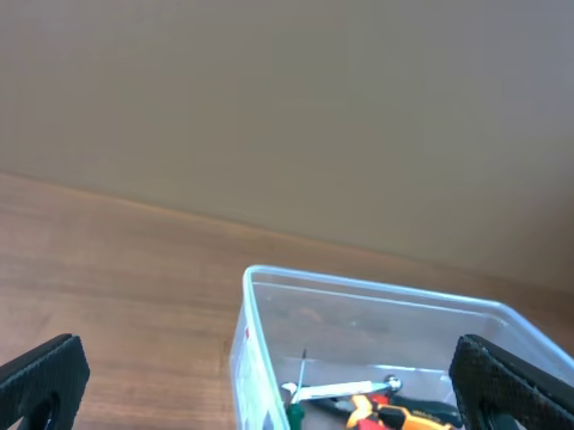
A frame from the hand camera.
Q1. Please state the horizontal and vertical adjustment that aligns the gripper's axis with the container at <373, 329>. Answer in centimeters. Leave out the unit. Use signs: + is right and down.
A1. (+10.3, +20.5)

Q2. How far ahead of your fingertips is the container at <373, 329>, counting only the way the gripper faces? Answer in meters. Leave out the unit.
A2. 0.233

